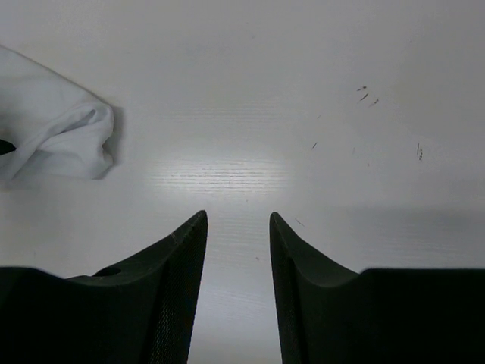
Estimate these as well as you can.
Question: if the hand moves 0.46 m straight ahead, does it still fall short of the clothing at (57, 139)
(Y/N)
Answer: N

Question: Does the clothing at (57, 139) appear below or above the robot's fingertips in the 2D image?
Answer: The clothing at (57, 139) appears above the robot's fingertips in the 2D image.

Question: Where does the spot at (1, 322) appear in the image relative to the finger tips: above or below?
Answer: In the image, the spot at (1, 322) is below the finger tips.

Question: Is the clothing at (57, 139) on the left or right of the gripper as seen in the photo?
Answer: Going by the photo, left.

